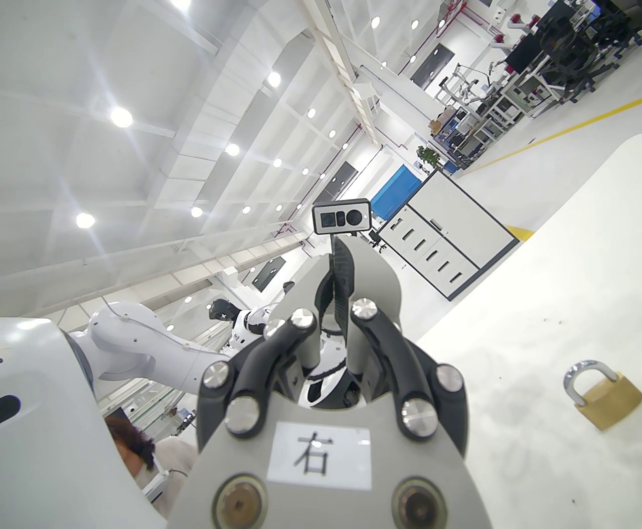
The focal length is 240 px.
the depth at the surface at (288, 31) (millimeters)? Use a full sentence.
Judging by eye, the surface at (288, 31) is 3533mm from the camera.
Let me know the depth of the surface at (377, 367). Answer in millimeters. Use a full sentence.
The surface at (377, 367) appears at a camera distance of 76mm.
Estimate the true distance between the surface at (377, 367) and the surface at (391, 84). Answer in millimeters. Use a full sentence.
In the real scene, the surface at (377, 367) and the surface at (391, 84) are separated by 6217mm, point to point.
